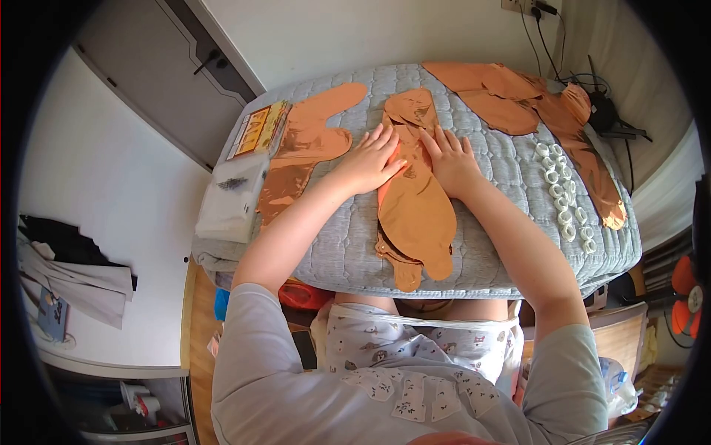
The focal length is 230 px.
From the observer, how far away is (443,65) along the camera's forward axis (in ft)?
1.606

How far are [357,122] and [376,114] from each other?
49 mm

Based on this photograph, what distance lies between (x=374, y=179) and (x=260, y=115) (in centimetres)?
46.5

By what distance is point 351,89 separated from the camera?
52.9cm

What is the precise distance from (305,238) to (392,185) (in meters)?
0.174

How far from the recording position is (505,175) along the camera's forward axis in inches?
14.04

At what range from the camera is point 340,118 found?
499mm

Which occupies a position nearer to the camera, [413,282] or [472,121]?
[413,282]

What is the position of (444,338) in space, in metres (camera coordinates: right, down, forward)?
(0.203, 0.270, 0.501)

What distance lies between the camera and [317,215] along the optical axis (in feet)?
1.205

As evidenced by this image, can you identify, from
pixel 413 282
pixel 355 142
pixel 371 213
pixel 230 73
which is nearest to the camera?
pixel 413 282

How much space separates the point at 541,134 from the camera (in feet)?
1.175

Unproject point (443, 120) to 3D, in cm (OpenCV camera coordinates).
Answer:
(17.2, -23.8, 42.8)

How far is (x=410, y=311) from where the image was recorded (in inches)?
40.45

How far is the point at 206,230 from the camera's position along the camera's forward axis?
47.9 cm

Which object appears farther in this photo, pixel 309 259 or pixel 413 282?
pixel 309 259

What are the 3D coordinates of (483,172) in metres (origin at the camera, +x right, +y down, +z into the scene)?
(0.219, -0.109, 0.368)

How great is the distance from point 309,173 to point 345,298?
33.4cm

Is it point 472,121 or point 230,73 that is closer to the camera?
point 472,121

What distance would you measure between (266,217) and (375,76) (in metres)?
0.475

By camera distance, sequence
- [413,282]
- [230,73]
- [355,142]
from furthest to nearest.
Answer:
[230,73] > [355,142] > [413,282]

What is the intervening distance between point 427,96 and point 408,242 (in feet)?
1.200

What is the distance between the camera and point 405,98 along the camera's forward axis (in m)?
0.465
